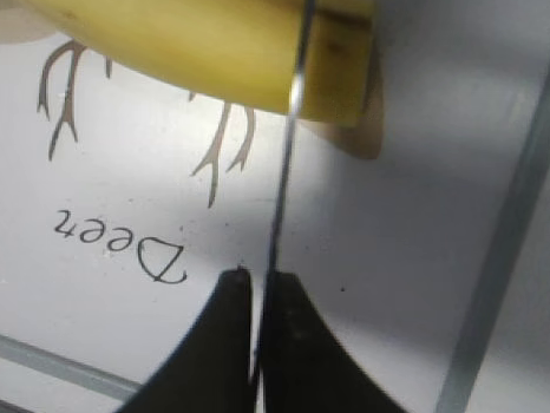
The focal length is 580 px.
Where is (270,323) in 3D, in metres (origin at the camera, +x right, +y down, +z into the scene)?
(-0.001, 0.020, 0.100)

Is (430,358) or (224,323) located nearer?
(224,323)

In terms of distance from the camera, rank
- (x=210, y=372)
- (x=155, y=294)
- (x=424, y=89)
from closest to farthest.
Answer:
(x=210, y=372) < (x=424, y=89) < (x=155, y=294)

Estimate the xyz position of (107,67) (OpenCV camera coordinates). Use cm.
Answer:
(-5.2, -4.3, 17.4)

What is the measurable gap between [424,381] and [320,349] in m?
0.111

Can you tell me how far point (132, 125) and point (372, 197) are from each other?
77 mm

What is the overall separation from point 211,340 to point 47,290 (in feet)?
0.412

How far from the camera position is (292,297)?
10.4cm

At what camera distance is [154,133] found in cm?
17.8

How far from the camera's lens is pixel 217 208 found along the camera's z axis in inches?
7.13

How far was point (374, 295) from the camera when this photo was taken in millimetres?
182

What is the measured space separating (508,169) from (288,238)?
0.218 feet

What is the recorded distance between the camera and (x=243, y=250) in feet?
0.602

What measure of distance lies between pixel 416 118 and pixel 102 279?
0.112 m

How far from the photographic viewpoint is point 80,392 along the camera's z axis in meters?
0.206

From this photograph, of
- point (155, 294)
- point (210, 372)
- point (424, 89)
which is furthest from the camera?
point (155, 294)

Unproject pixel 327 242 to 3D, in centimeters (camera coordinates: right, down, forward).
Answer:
(1.6, 1.1, 17.9)

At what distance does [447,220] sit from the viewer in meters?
0.174

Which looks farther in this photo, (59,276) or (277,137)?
(59,276)

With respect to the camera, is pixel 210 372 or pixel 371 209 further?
pixel 371 209

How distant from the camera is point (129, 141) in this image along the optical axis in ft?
0.589

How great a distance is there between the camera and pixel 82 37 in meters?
0.147

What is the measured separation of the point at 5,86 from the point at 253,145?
3.24 inches
